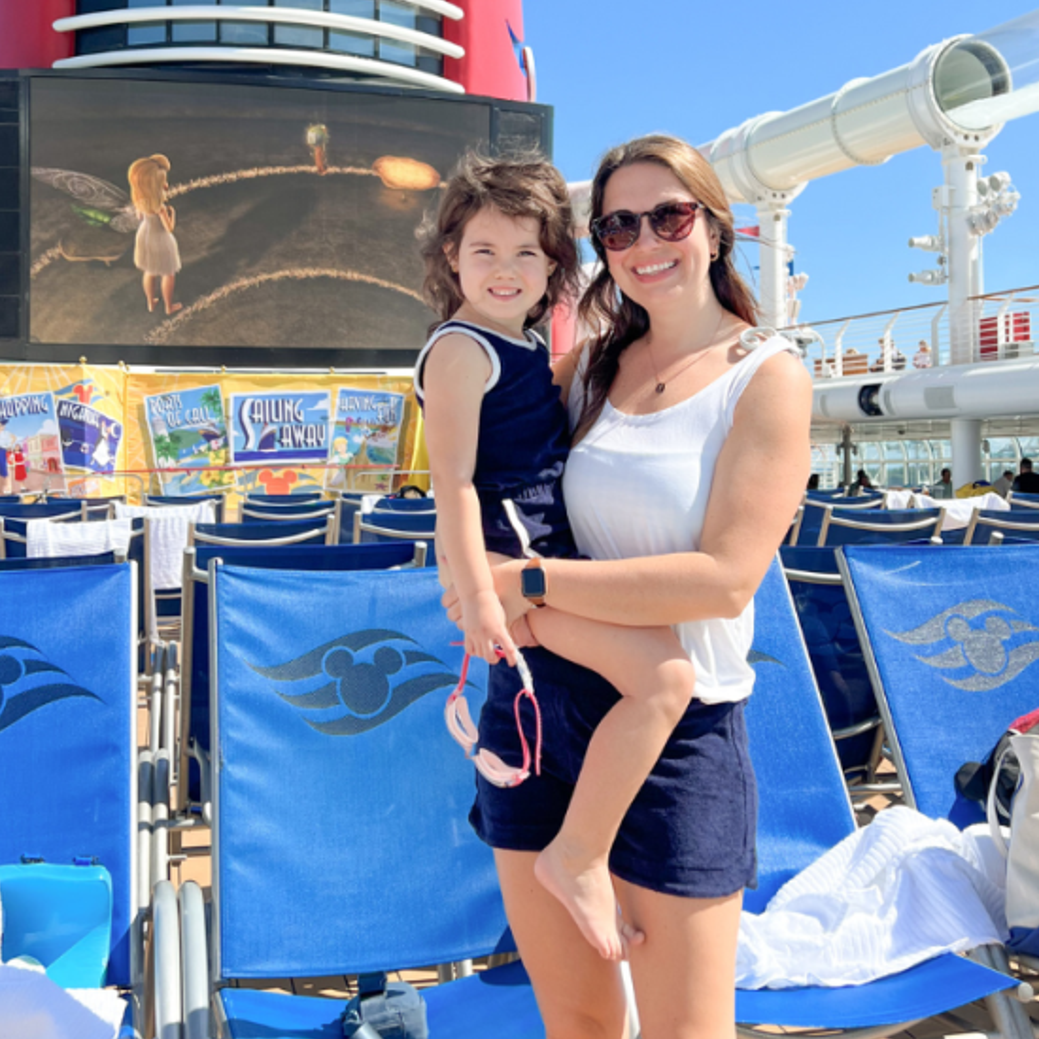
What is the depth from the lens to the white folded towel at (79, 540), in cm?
466.0
